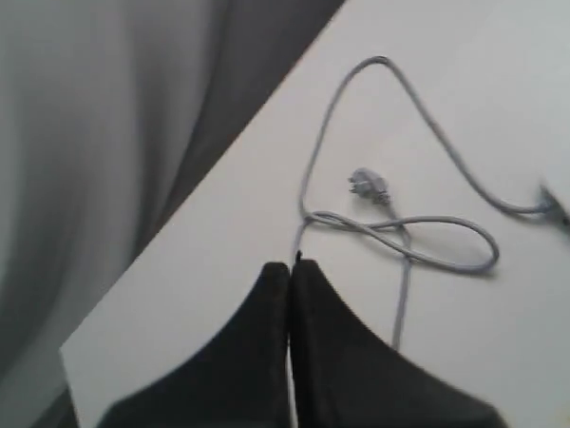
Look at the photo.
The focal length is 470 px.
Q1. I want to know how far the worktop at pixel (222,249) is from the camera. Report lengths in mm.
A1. 702 mm

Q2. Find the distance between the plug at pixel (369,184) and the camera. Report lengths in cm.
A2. 56.1 cm

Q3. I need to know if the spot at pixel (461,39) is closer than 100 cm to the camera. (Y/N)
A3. Y

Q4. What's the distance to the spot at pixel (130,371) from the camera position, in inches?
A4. 28.9 in

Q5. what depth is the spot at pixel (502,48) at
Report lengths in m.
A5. 0.550 m

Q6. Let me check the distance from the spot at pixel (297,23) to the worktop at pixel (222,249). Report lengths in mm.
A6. 612 mm

